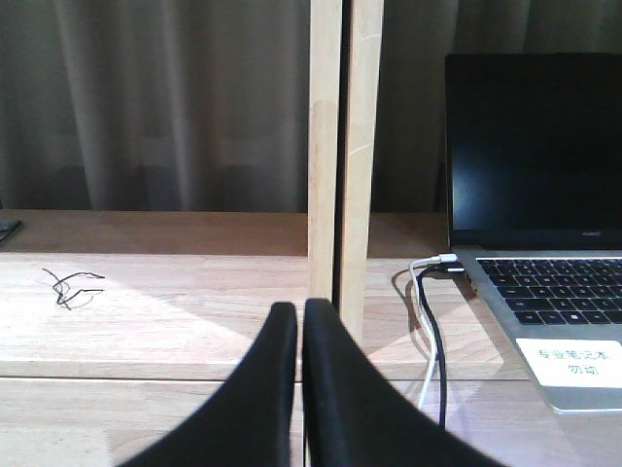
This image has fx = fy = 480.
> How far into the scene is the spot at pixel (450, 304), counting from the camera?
Roughly 465 mm.
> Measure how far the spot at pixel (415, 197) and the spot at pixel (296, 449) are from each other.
~431 mm
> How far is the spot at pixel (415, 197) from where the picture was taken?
It's roughly 731 mm from the lens.
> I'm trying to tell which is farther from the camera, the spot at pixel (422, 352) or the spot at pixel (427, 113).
The spot at pixel (427, 113) is farther.
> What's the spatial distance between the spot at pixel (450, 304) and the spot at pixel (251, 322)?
My estimate is 191 mm.
